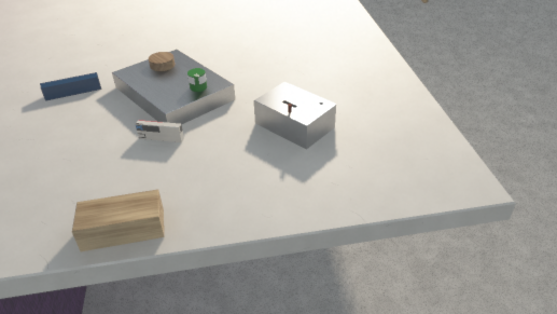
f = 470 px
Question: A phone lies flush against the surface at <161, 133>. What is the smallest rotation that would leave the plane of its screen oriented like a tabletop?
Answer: approx. 90°

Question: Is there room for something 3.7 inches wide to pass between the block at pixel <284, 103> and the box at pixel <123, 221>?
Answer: yes

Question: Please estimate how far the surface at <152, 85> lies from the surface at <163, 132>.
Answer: approx. 4.1 inches

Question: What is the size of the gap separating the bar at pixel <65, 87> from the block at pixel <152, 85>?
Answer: approx. 0.8 inches

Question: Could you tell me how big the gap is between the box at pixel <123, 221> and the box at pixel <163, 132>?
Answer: approx. 4.7 inches

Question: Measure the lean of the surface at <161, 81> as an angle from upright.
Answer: approx. 90°

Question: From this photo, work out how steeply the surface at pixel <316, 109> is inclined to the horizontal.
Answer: approx. 2°

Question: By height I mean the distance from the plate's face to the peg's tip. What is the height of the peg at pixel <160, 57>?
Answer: approx. 0.5 inches

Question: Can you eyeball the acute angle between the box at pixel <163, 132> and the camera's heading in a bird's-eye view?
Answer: approx. 79°

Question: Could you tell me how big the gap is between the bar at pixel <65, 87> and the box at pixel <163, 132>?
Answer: approx. 5.8 inches

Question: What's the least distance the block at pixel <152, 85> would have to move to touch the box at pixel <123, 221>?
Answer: approx. 5.9 inches

